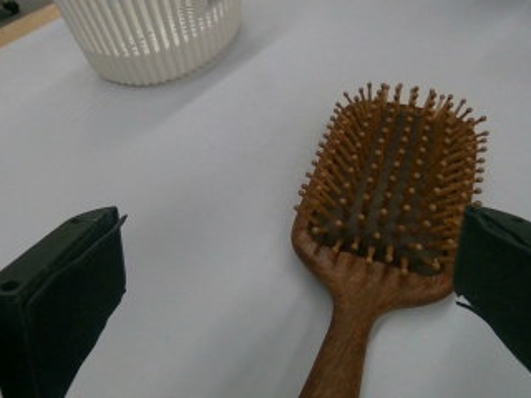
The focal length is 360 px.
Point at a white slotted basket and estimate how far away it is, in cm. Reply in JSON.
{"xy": [146, 40], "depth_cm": 26.0}
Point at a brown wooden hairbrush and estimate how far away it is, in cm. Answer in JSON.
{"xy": [387, 194], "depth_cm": 16.5}
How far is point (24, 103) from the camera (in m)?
0.301
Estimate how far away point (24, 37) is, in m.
0.369
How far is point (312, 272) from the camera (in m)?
0.176
